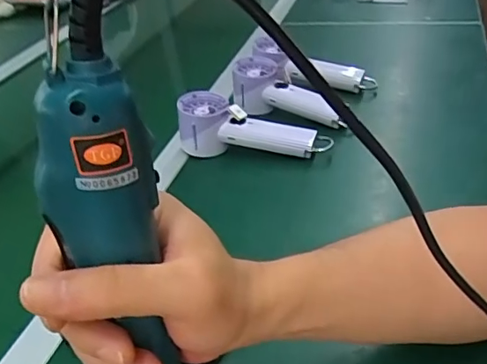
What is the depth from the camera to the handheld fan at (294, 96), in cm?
69.8
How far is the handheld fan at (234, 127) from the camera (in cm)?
62.8
